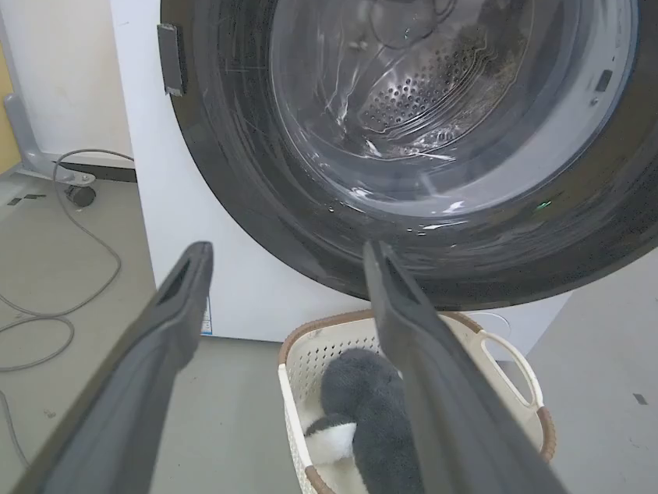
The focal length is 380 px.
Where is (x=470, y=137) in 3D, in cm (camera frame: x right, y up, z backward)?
(17.0, 13.2, -46.8)

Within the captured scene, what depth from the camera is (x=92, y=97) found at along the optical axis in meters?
0.910

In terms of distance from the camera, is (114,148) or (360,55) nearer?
(360,55)

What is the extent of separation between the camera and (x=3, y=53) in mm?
799

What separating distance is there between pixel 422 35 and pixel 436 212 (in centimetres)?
20.3

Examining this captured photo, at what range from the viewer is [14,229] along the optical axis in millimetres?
847

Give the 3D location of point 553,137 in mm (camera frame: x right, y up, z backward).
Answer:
(251, 122, -437)

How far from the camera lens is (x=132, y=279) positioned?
2.509ft

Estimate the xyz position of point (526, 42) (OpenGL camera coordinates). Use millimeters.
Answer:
(207, 214, -400)

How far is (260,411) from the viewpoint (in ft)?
1.917

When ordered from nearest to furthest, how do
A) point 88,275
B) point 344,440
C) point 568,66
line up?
point 568,66
point 344,440
point 88,275

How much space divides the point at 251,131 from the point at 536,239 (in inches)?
13.68

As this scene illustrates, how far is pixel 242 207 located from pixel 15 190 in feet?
2.944

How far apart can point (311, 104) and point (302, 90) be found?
20 mm

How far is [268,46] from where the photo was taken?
1.231ft

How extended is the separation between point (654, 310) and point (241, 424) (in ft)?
3.048

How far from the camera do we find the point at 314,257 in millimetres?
479

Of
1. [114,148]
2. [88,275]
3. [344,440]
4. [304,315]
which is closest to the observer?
[344,440]

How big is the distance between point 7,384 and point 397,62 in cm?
73.6

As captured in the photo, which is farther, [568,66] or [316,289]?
[316,289]

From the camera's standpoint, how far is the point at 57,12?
2.576 ft

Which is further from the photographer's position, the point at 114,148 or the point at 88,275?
the point at 114,148

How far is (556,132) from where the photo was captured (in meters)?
0.435
